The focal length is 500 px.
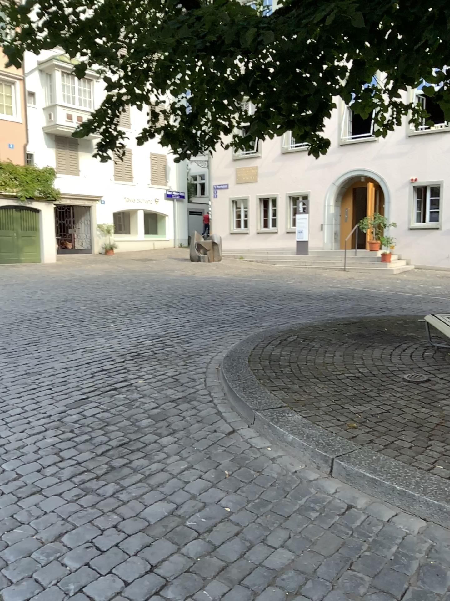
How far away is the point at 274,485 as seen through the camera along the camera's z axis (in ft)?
8.97

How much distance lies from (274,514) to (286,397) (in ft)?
4.90

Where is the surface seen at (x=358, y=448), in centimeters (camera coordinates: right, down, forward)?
(79, 89, 296)

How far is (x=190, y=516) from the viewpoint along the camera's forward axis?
2.47 metres

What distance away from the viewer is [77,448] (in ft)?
10.7

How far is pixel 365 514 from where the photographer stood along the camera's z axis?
244 cm

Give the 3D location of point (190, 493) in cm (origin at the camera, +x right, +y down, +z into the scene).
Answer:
(-19, 105, 269)

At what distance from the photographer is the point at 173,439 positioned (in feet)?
11.1

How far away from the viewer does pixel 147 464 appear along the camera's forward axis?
301cm

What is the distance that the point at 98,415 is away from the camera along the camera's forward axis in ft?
12.5

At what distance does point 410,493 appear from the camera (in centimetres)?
252

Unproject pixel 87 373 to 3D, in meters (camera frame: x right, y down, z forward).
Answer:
(-1.34, 0.72, 4.80)

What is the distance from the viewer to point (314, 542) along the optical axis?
2260 mm

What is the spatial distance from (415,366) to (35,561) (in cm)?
367

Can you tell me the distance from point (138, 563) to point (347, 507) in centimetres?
105

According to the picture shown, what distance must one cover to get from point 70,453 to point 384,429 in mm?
2037
